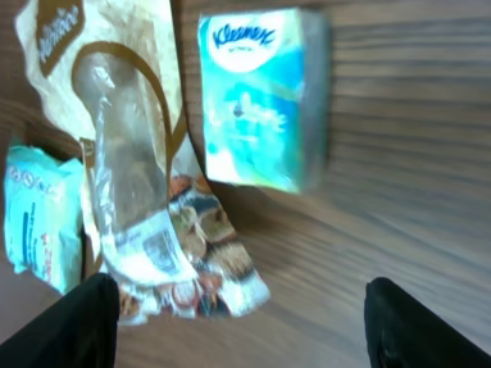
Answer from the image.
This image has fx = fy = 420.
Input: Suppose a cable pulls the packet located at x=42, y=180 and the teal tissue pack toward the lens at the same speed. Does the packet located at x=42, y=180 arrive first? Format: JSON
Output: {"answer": "no"}
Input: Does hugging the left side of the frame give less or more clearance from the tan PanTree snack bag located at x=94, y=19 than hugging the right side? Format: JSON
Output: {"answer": "less"}
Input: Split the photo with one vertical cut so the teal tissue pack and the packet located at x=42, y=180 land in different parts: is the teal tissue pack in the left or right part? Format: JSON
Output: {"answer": "right"}
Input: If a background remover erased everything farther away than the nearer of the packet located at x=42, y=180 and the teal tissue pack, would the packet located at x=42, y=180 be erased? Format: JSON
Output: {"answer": "yes"}
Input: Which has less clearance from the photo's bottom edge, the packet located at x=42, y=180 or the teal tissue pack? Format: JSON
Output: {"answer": "the packet"}
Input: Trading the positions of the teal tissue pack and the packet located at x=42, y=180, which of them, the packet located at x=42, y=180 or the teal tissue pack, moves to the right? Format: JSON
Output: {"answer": "the packet"}
